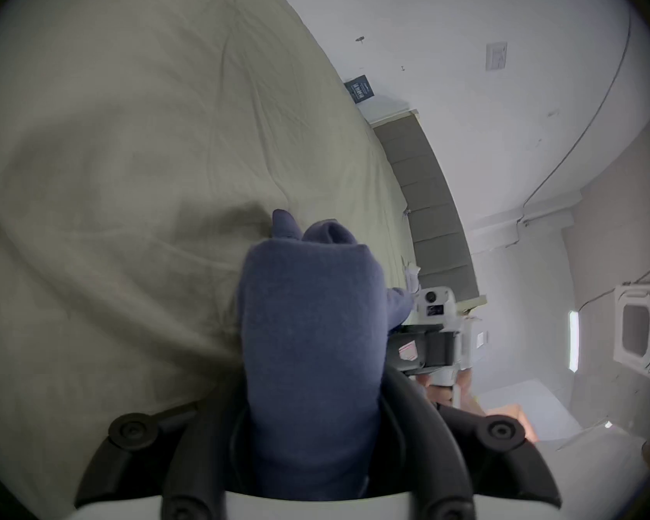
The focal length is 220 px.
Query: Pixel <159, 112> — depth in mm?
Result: 77 mm
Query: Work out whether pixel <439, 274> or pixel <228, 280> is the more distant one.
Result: pixel <439, 274>
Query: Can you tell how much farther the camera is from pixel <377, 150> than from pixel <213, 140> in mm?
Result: 763 mm
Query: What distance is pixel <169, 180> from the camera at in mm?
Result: 84 mm
